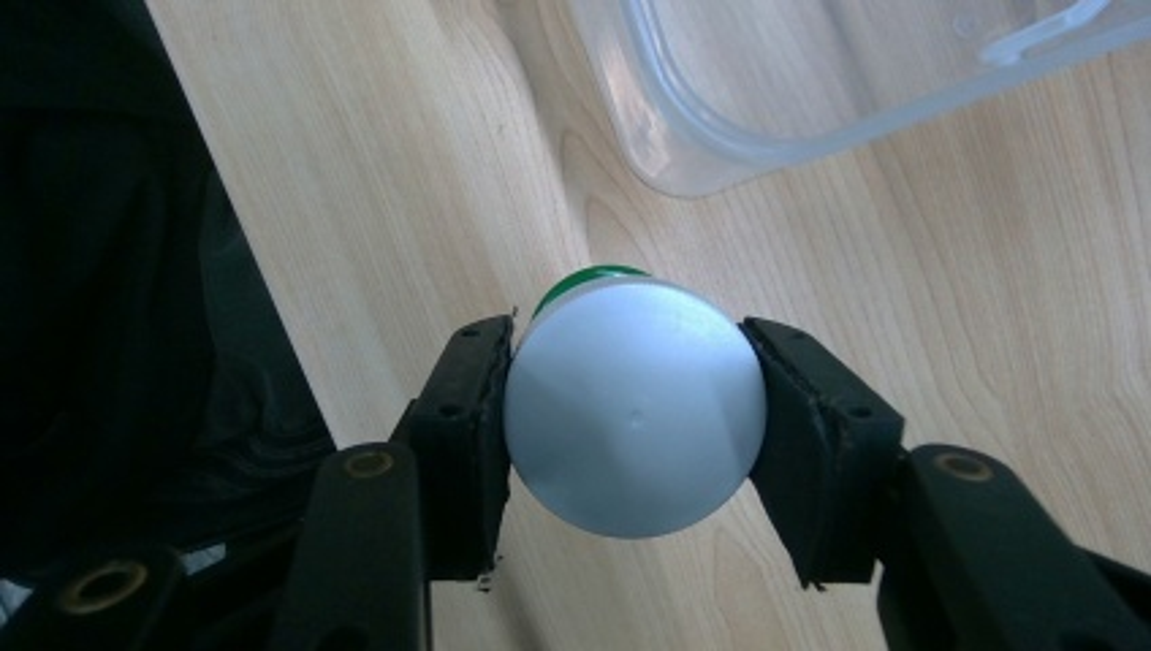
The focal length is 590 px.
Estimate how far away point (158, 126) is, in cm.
28.0
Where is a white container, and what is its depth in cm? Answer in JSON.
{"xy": [750, 85], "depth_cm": 23.4}
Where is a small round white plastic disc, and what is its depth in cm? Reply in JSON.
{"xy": [636, 400], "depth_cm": 8.2}
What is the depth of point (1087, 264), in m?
0.24
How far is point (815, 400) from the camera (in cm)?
7.5
